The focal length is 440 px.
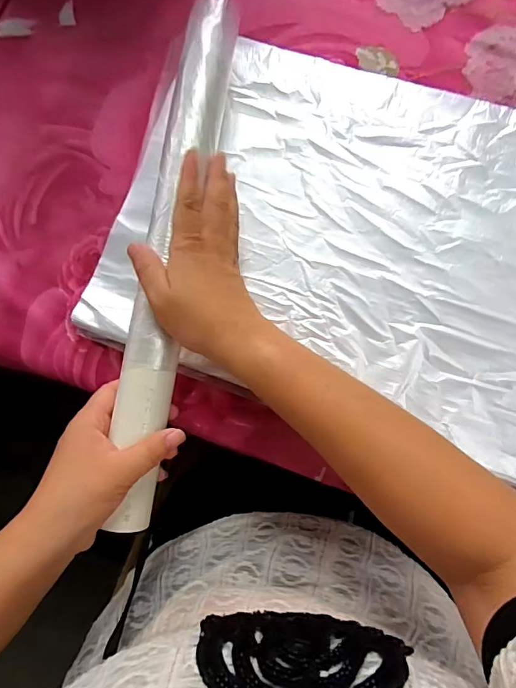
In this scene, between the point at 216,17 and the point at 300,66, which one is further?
the point at 300,66

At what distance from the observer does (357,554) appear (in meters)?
0.368

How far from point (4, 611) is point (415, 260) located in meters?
0.372

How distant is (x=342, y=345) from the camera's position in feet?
1.164

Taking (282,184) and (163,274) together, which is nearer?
(163,274)

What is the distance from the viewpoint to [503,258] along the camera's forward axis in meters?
0.348

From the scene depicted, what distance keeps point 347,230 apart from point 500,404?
0.183m

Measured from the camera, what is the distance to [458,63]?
0.375 meters

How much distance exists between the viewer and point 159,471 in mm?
327

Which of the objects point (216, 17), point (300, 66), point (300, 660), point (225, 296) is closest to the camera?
point (300, 660)

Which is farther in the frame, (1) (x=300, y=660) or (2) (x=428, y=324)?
(2) (x=428, y=324)

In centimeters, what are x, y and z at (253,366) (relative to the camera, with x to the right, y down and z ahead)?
(-0.3, 1.4, 28.0)

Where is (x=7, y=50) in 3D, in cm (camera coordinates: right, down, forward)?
(-23.7, -27.7, 41.4)

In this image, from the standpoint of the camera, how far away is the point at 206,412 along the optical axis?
0.367 meters

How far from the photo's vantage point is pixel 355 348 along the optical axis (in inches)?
13.91

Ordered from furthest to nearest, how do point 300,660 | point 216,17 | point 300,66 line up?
point 300,66, point 216,17, point 300,660

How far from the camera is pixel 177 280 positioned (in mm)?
297

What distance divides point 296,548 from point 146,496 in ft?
0.428

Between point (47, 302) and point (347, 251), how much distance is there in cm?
26.4

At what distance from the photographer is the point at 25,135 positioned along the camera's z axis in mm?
400

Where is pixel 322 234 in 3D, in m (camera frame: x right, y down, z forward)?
(0.054, -0.092, 0.365)

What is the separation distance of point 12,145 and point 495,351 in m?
0.456

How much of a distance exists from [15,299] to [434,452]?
36.1cm
